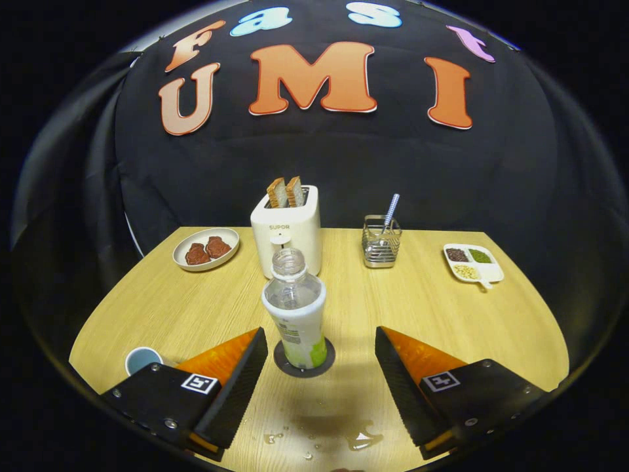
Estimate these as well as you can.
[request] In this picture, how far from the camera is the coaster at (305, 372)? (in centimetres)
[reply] Roughly 25.5 centimetres.
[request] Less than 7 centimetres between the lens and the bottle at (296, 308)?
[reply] No.
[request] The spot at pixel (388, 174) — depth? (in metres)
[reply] Roughly 0.562 metres.
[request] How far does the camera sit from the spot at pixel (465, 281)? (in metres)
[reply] Roughly 0.395 metres.
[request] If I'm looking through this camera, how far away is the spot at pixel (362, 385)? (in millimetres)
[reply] Roughly 233 millimetres.
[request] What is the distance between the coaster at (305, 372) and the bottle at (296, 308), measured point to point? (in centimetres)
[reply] Roughly 18.1 centimetres.
